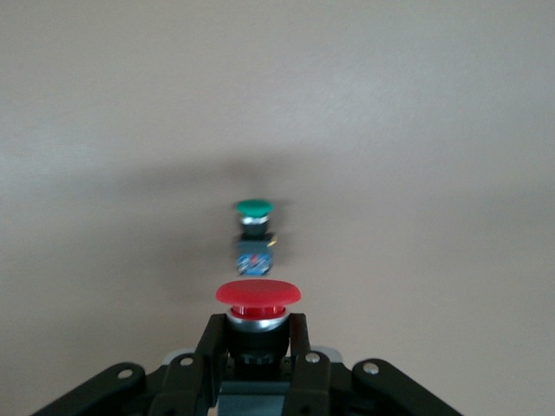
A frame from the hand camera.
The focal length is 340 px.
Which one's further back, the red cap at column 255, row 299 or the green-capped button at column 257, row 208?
the green-capped button
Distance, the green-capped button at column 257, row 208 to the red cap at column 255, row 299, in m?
0.209 meters
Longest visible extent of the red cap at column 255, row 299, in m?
0.037 meters
